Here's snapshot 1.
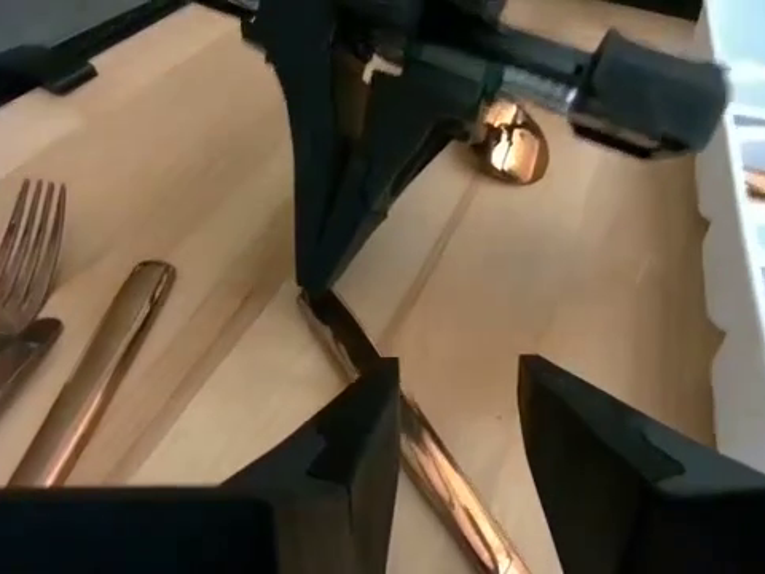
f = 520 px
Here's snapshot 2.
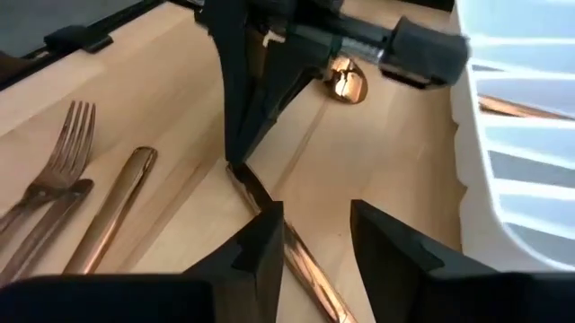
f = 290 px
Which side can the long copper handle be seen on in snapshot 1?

left

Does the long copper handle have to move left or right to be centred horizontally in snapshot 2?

right

